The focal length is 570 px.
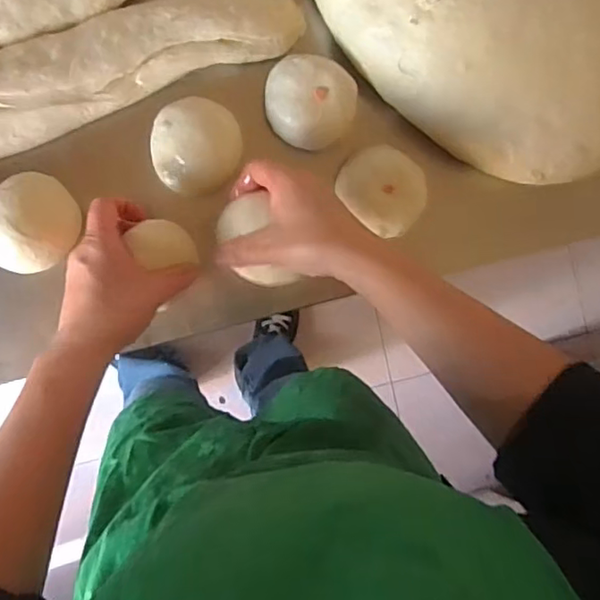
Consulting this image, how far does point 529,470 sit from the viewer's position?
16.50 inches

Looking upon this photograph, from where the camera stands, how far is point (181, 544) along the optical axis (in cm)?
30.0

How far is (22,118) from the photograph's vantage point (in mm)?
442

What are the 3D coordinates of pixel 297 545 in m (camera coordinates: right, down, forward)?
(-0.002, 0.111, 0.288)

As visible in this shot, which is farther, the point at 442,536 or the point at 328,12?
the point at 328,12

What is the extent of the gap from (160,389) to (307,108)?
47.3cm

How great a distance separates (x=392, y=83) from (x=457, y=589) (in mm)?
373

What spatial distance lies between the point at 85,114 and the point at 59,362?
0.21 metres

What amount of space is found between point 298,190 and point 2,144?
0.25 metres

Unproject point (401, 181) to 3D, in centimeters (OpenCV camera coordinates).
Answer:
(9.0, -10.8, 49.9)

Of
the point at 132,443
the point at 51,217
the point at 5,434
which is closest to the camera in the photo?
the point at 5,434

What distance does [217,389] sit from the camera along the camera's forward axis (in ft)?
4.42

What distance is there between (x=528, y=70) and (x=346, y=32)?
0.510ft

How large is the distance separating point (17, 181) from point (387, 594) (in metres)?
0.40

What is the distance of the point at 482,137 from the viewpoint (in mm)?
484

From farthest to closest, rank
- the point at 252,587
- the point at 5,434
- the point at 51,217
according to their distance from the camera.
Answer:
the point at 51,217 → the point at 5,434 → the point at 252,587

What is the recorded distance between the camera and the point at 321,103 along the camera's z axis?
0.47m

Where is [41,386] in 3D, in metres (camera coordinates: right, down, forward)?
(-0.166, 0.053, 0.373)

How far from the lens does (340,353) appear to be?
1381 mm

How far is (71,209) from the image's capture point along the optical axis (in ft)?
1.54

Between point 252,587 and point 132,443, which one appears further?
point 132,443

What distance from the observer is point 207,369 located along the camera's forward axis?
1.38 m

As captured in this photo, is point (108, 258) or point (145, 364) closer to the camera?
point (108, 258)
